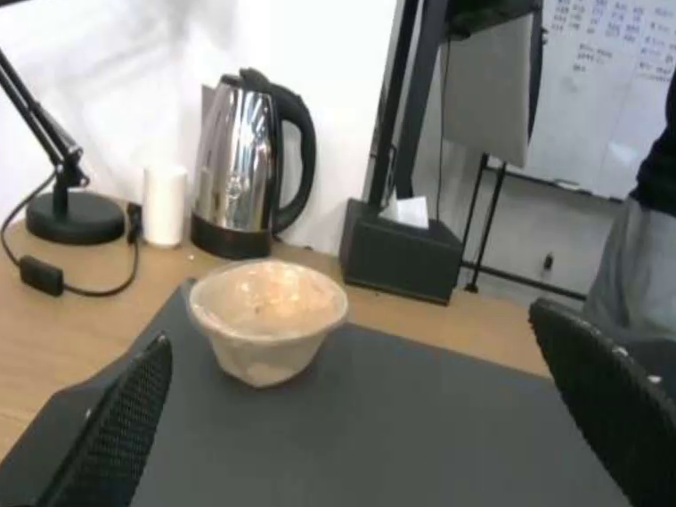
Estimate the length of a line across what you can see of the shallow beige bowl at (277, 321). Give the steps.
True size ≈ 13.8 cm
Edges: (243, 263), (305, 366)
Size in pixels = √((305 − 243)² + (366 − 263)²) = 120 px
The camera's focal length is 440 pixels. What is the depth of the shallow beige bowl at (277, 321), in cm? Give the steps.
Distance = focal length × true size / size in pixels = 440 × 13.8 / 120 = 50.6 cm
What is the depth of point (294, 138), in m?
0.819
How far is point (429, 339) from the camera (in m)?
0.679
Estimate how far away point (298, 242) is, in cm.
89.7
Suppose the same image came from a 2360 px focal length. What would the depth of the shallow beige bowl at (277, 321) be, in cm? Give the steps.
Distance = focal length × true size / size in pixels = 2360 × 13.8 / 120 = 271.4 cm
